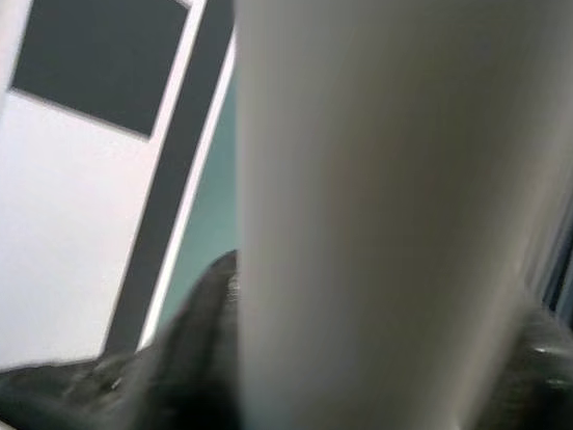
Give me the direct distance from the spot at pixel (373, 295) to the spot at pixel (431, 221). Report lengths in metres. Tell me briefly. It comes to 0.014 m.
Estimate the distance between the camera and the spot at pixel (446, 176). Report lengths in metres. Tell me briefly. It's 0.058 m away.
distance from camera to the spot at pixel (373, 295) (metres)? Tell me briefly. About 0.065 m from the camera.
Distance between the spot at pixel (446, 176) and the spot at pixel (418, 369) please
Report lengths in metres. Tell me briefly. Roughly 0.032 m.
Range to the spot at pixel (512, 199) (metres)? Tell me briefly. I'd say 0.061 m.
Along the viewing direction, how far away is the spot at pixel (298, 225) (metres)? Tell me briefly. It's 0.065 m away.
